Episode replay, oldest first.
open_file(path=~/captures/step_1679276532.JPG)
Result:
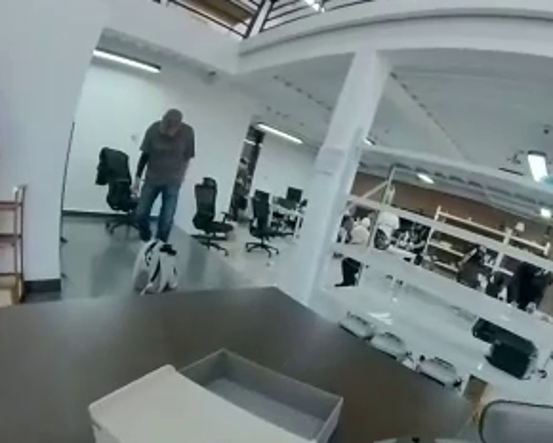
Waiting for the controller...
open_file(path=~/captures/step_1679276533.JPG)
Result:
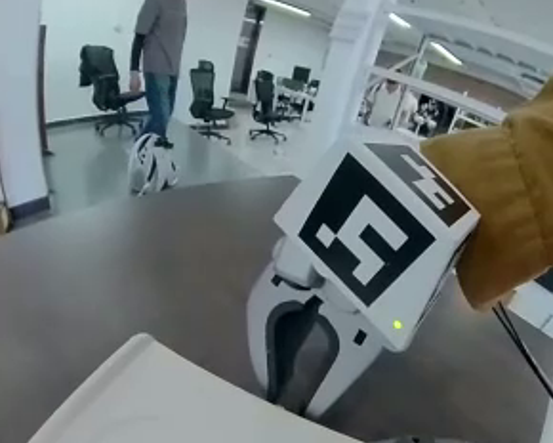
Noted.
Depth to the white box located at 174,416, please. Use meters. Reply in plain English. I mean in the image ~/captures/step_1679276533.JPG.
The white box located at 174,416 has a depth from the camera of 0.18 m.
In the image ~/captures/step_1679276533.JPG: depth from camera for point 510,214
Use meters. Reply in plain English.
In camera coordinates, point 510,214 has a depth of 0.12 m.
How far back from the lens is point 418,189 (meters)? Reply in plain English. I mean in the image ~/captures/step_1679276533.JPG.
In camera coordinates, point 418,189 has a depth of 0.10 m.
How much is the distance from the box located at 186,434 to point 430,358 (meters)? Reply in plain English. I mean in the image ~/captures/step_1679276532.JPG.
The direct distance between the box located at 186,434 and point 430,358 works out to 2.29 m.
